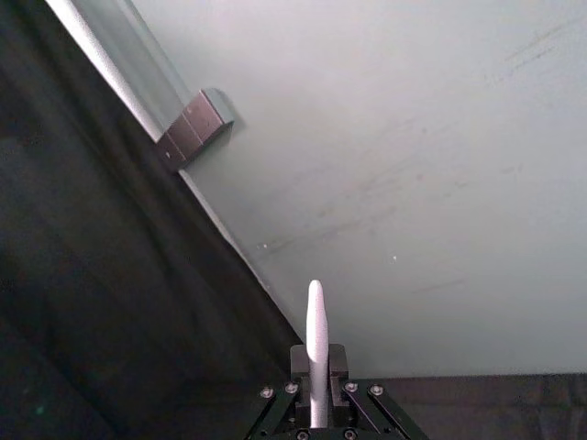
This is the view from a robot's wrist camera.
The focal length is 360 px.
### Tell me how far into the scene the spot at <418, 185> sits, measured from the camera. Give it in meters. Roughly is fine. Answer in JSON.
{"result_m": 0.68}

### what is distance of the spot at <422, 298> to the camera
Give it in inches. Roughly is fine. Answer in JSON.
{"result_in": 31}

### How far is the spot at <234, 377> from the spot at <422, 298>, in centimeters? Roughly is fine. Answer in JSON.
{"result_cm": 57}

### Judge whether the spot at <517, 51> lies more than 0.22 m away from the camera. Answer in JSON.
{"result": true}

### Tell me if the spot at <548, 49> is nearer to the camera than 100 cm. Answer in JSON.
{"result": true}

